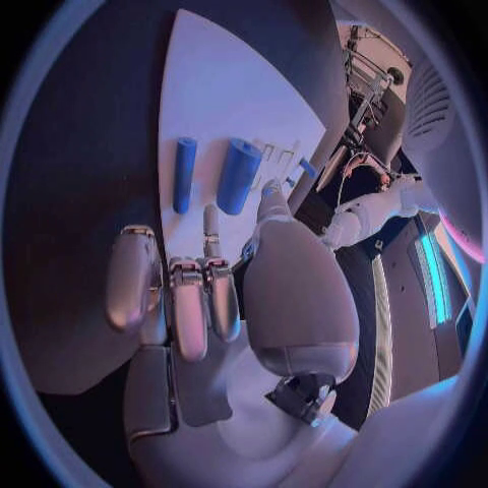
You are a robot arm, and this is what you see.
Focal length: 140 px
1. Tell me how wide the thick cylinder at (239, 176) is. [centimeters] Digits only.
3.3
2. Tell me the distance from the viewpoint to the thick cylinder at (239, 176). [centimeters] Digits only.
12.3
